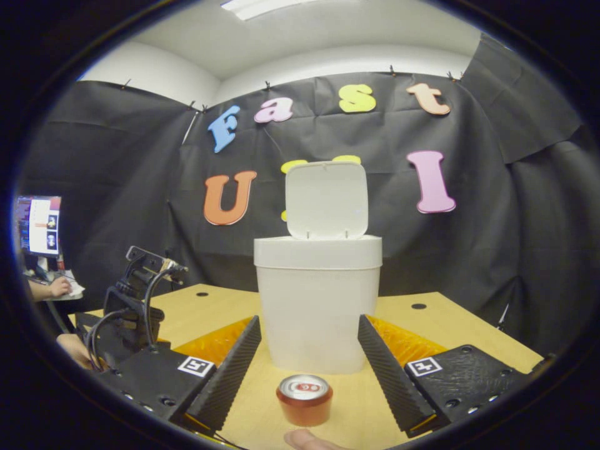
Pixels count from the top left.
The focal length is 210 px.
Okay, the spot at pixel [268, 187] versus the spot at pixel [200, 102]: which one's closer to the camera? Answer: spot at pixel [268, 187]
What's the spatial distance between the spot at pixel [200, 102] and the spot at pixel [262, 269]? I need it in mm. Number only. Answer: 1706
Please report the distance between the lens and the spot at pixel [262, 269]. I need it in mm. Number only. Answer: 287
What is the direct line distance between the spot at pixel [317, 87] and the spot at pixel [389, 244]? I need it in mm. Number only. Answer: 1059
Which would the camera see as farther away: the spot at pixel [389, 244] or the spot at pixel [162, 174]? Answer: spot at pixel [162, 174]
